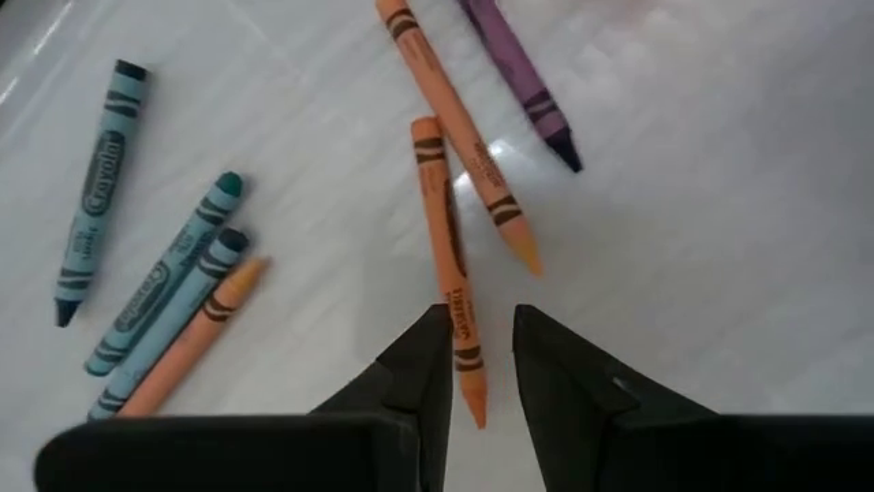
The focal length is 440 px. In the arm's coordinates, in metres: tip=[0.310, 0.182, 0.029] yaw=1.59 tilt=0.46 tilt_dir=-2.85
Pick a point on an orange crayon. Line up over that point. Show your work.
Orange crayon: pixel (448, 260)
Spot straight below the gripper: (484, 321)
Gap right in the image ~ -0.010 m
Gap up in the image ~ 0.018 m
Image right, in the arm's axes = (cos(yaw), sin(yaw)) = (cos(1.59), sin(1.59)) = (-0.019, 1.000)
Image up, in the arm's axes = (-sin(yaw), cos(yaw)) = (-1.000, -0.019)
Move = gap right * image right + gap up * image up = -0.010 * (-0.019, 1.000) + 0.018 * (-1.000, -0.019) = (-0.018, -0.010) m
Target = tip + move = (0.310, 0.182) + (-0.018, -0.010) = (0.292, 0.172) m
Length of the move = sqrt((-0.018)**2 + (-0.010)**2) = 0.021 m
Lined up to begin with (within 0.02 m)? 0.021 >= 0.02, so no
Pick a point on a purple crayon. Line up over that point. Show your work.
Purple crayon: pixel (523, 75)
Spot straight below the gripper: (484, 321)
Gap right in the image ~ 0.012 m
Gap up in the image ~ 0.068 m
Image right, in the arm's axes = (cos(yaw), sin(yaw)) = (cos(1.59), sin(1.59)) = (-0.019, 1.000)
Image up, in the arm's axes = (-sin(yaw), cos(yaw)) = (-1.000, -0.019)
Move = gap right * image right + gap up * image up = 0.012 * (-0.019, 1.000) + 0.068 * (-1.000, -0.019) = (-0.068, 0.011) m
Target = tip + move = (0.310, 0.182) + (-0.068, 0.011) = (0.242, 0.193) m
Length of the move = sqrt((-0.068)**2 + 0.011**2) = 0.069 m
Lined up to begin with (within 0.02 m)? 0.069 >= 0.02, so no
